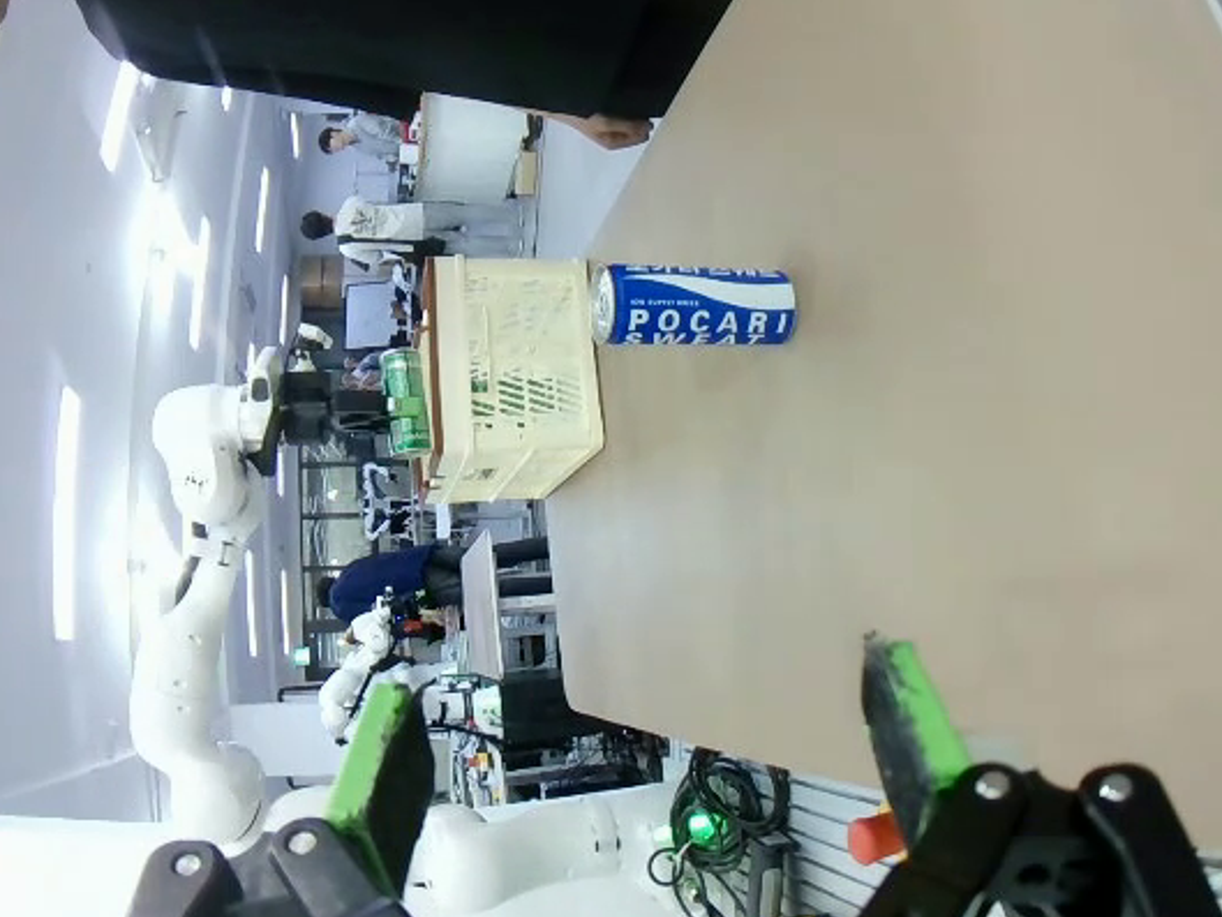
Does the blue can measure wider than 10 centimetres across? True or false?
False.
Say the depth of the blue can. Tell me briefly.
51.4 centimetres or so.
